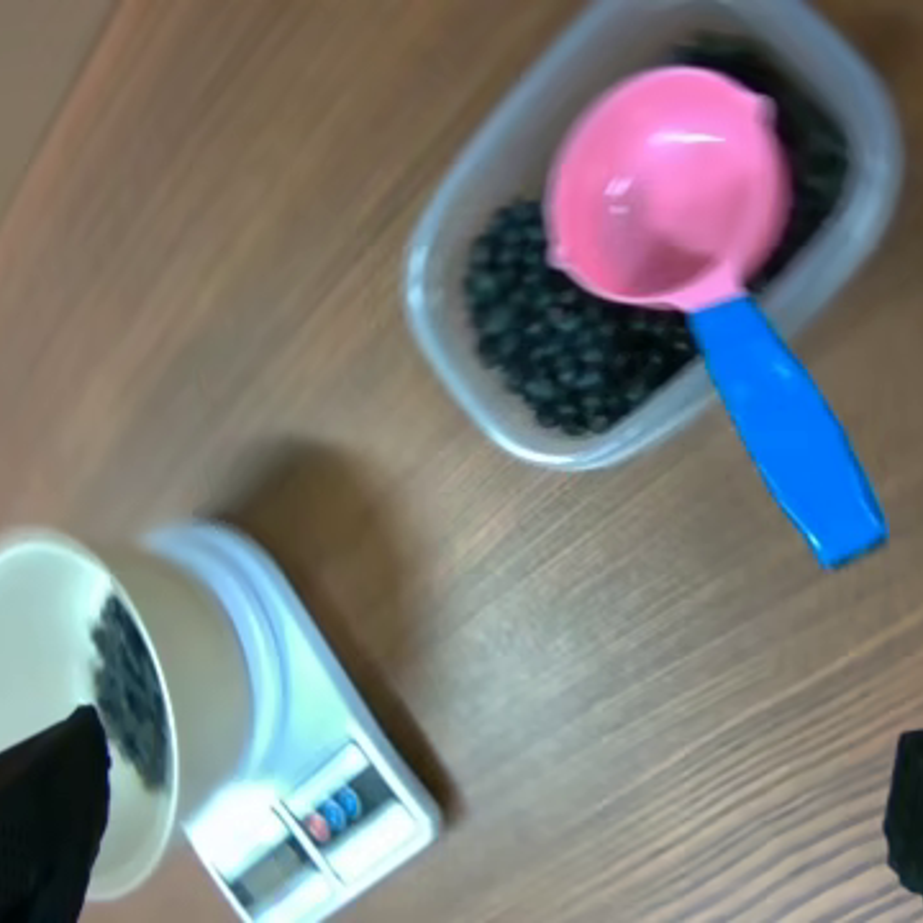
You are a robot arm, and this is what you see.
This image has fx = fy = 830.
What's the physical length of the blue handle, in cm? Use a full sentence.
Tip to tip, the blue handle measures about 8.0cm.
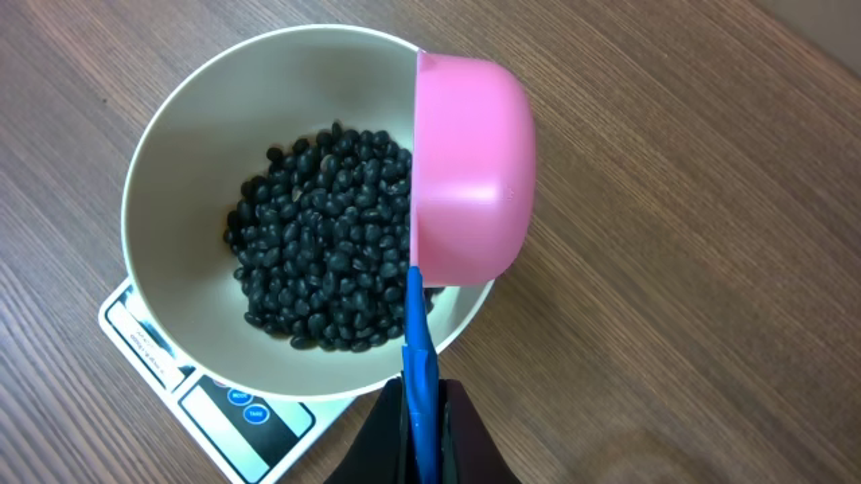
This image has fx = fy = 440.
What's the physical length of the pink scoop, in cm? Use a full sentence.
Tip to tip, the pink scoop measures about 7.1cm.
